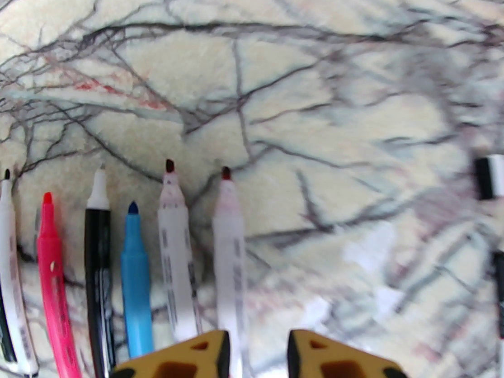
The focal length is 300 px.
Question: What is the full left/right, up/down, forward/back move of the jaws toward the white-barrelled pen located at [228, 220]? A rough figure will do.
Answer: Left: 7 millimetres / up: 2 millimetres / forward: 66 millimetres

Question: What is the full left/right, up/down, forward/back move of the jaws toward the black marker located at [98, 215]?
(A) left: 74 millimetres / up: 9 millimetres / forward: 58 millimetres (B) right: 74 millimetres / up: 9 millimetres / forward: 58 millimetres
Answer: A

